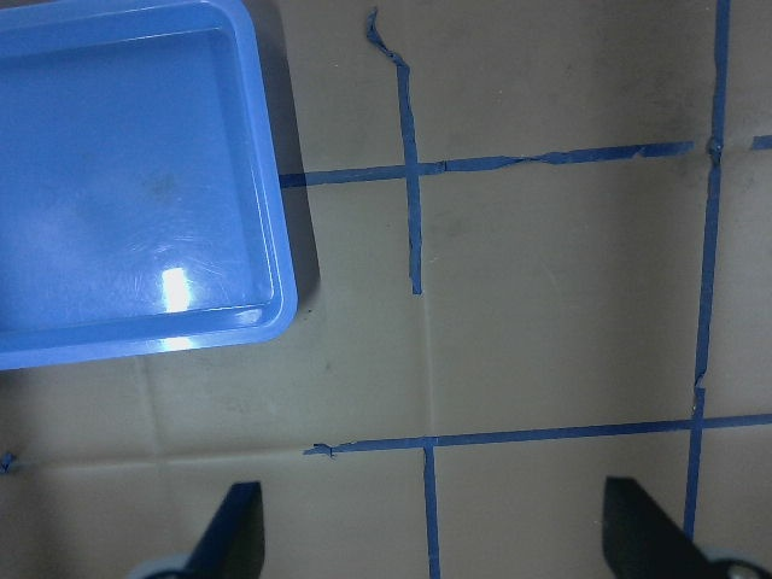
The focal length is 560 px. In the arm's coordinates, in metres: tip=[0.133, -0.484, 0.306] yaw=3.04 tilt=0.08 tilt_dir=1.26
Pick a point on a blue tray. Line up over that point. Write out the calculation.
Blue tray: pixel (142, 232)
Going straight down, the gripper lands at: (409, 287)
Gap right in the image ≈ -0.216 m
Gap up in the image ≈ 0.051 m
Image right, in the arm's axes = (cos(yaw), sin(yaw)) = (cos(3.04), sin(3.04)) = (-0.995, 0.101)
Image up, in the arm's axes = (-sin(yaw), cos(yaw)) = (-0.101, -0.995)
Move = gap right × image right + gap up × image up = -0.216 × (-0.995, 0.101) + 0.051 × (-0.101, -0.995) = (0.210, -0.073) m
Target = tip + move = (0.133, -0.484) + (0.210, -0.073) = (0.343, -0.557) m
Distance to move = √(0.210² + (-0.073)²) = 0.222 m
Lined up to begin with (within 0.02 m)? 0.222 ≥ 0.02, so no
